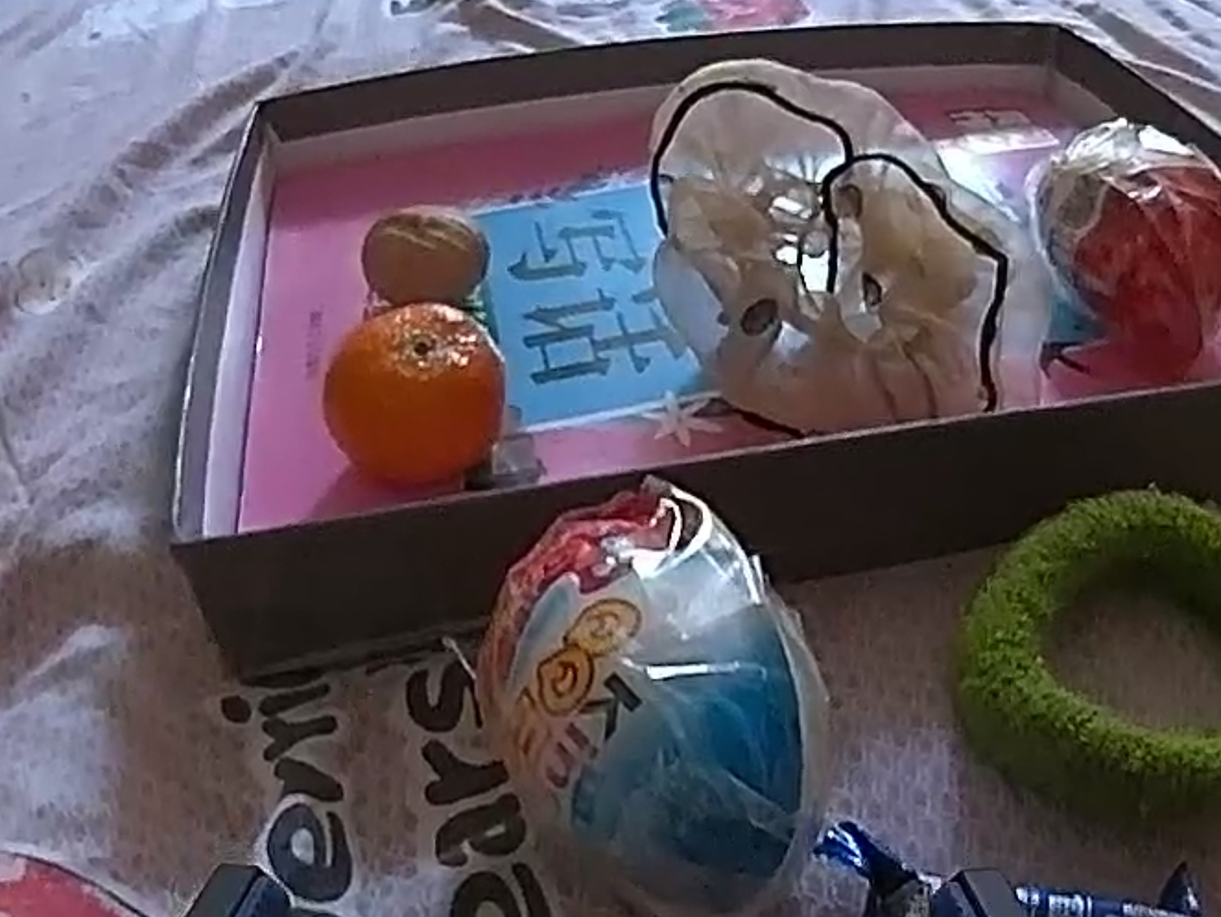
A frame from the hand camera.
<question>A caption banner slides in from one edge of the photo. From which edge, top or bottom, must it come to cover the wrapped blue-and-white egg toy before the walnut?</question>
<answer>bottom</answer>
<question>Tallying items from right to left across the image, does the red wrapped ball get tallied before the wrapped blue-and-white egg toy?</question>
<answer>yes</answer>
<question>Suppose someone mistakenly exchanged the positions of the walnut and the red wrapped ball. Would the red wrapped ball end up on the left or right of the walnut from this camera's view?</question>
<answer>left</answer>
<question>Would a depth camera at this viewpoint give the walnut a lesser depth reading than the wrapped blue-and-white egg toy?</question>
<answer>no</answer>
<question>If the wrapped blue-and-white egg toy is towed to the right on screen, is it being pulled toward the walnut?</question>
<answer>no</answer>
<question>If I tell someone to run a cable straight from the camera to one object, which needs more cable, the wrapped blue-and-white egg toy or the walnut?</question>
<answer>the walnut</answer>
